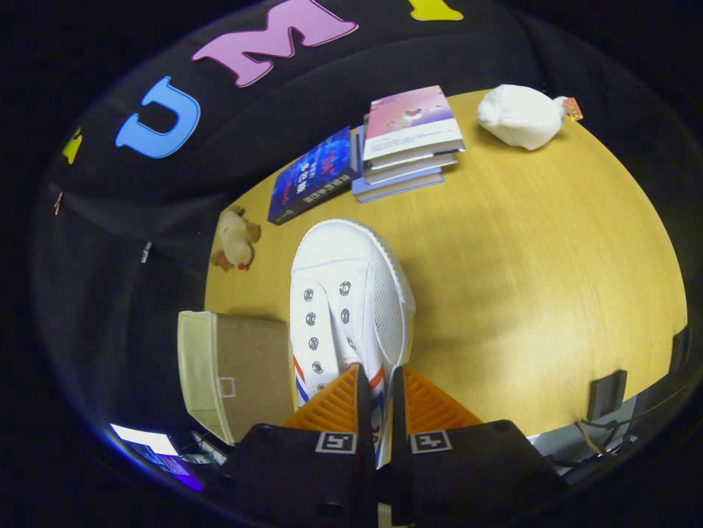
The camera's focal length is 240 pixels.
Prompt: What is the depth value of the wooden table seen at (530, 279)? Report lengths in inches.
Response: 9.6in

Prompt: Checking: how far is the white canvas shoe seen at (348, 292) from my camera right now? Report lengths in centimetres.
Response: 14.5cm

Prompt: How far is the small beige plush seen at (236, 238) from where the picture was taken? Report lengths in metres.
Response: 0.589m

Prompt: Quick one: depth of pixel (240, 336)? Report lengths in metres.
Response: 0.341m

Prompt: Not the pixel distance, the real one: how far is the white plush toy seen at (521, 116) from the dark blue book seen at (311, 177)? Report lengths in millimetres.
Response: 418mm

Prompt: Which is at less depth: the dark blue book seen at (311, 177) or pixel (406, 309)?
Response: pixel (406, 309)

